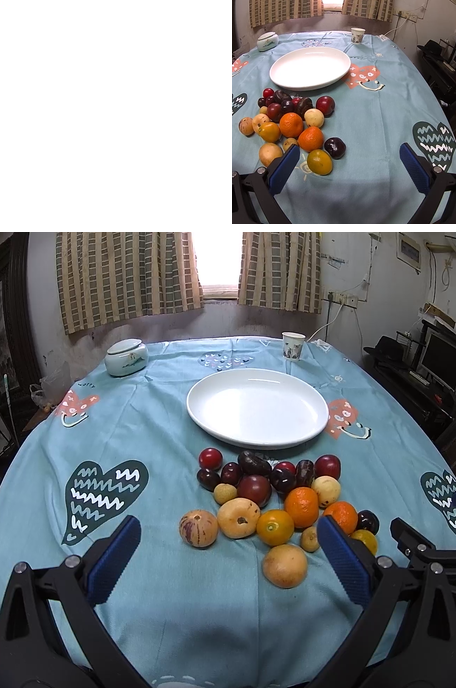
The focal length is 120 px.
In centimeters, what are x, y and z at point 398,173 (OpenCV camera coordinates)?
(9.5, 10.9, 17.4)

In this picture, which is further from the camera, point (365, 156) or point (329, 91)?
point (329, 91)

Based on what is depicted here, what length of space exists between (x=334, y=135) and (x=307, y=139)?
6.0 cm

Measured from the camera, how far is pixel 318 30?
3.352ft

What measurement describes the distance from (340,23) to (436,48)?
994 mm

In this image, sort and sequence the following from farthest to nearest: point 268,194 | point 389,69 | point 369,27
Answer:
1. point 369,27
2. point 389,69
3. point 268,194

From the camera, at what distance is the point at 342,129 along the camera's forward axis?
0.769 feet

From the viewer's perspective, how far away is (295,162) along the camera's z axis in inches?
3.87

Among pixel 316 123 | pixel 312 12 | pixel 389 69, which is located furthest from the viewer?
pixel 312 12

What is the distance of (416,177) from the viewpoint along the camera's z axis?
0.069m

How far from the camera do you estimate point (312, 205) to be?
0.448ft

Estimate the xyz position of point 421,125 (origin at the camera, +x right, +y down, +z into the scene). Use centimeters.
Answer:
(18.0, 3.4, 23.7)

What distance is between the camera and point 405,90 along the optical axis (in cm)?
31.5

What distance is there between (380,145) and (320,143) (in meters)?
0.109

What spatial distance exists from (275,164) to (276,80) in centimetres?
29.6

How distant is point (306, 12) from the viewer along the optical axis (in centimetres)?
78.0

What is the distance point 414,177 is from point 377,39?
749 millimetres

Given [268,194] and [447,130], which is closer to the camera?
[268,194]

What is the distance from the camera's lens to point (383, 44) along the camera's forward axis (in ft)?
1.825

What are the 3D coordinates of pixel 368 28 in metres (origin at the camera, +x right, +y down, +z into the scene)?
(0.238, -0.848, 0.991)

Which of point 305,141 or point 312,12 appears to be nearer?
point 305,141

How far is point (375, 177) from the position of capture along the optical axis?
0.172 metres

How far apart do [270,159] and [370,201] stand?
17.1cm
